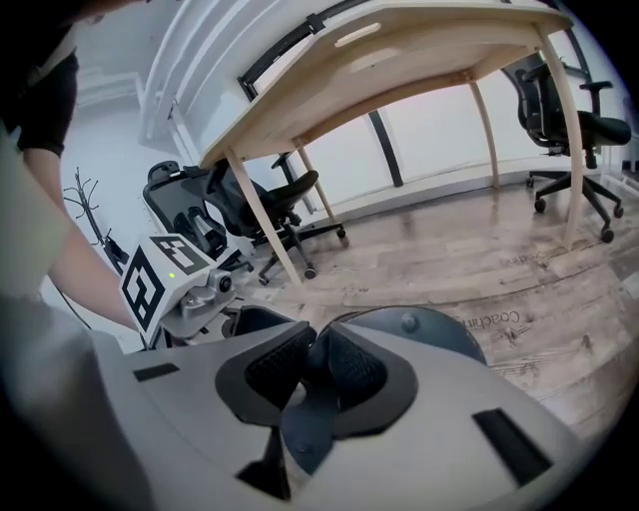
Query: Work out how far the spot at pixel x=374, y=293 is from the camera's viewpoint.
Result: 20.8 in
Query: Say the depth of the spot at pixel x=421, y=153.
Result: 37.1 in
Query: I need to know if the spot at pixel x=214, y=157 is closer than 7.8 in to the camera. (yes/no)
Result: no
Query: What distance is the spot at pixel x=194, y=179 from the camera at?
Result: 33.0 in
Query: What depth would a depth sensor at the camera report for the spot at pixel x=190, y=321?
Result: 3.5 in
